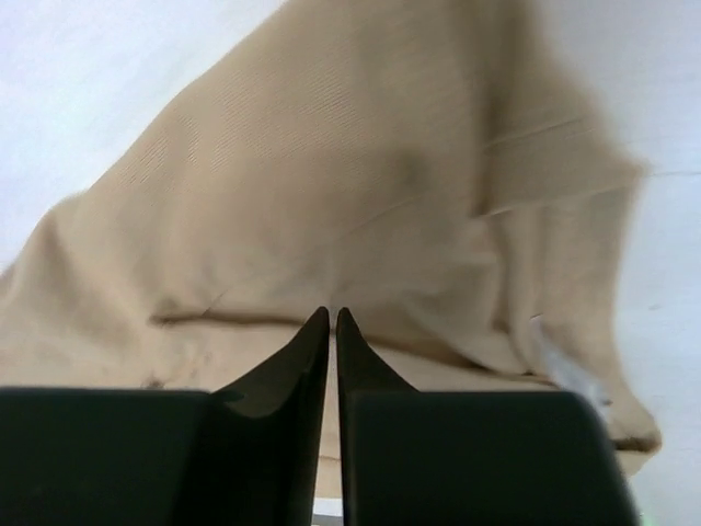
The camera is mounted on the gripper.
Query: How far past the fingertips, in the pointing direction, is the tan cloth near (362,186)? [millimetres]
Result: 17 millimetres forward.
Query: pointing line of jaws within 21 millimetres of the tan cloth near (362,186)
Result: No.
